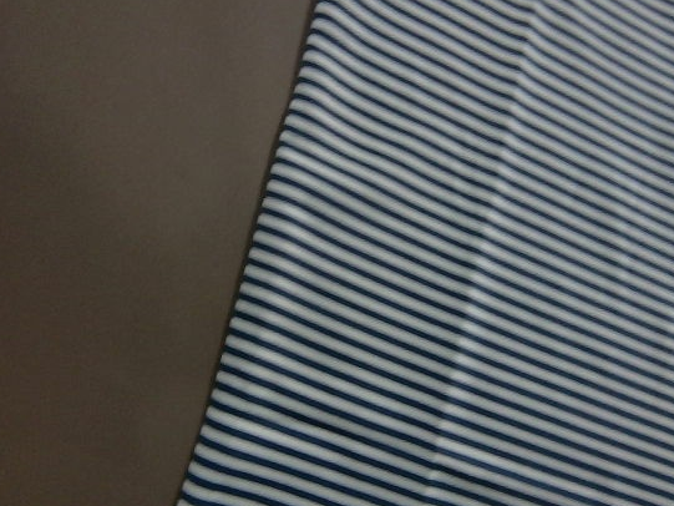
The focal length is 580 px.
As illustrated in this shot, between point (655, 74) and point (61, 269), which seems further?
point (655, 74)

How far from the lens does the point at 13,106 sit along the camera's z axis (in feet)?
0.609

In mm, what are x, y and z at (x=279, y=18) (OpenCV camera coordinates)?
(-21, -86, 209)

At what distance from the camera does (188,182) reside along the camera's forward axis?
0.655 ft

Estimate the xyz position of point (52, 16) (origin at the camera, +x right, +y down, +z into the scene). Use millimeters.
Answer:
(-95, -79, 189)

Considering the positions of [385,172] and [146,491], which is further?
[385,172]

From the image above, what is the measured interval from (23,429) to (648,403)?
0.808 feet

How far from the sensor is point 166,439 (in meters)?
0.196

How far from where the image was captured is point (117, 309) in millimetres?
193

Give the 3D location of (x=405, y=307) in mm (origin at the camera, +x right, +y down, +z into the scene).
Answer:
(26, 21, 223)

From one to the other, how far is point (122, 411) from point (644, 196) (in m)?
0.233

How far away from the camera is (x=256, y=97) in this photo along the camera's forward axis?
207 mm

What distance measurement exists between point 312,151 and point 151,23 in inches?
2.79

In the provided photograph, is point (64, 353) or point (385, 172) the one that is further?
point (385, 172)

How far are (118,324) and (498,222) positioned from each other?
0.151 metres

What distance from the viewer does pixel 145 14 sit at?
196 mm

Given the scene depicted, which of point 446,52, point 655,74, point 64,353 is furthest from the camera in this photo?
point 655,74

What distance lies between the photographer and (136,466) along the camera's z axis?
0.193 metres

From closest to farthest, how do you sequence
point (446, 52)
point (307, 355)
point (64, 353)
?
point (64, 353) → point (307, 355) → point (446, 52)

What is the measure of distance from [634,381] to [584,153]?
101 mm

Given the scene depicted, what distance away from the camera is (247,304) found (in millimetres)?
202

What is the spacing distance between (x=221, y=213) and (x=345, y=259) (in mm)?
49

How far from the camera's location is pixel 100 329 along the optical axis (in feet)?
0.627
